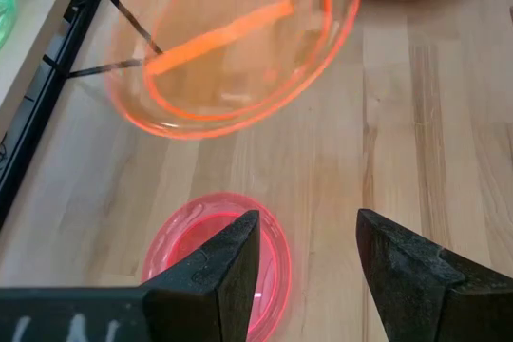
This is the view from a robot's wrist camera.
Q1. Would you say the pink plate @ <271, 265> is left or right of the gripper?
A1. left

Q2. In the gripper's camera frame: up or down to point at the pink plate @ <271, 265>?
A2. down

Q3. From the tips of the fingers, how far forward along the approach axis is the pink plate @ <271, 265> (mm)? No need to be exact. Say it as you would aloud.
A3. one hundred thirty-six millimetres

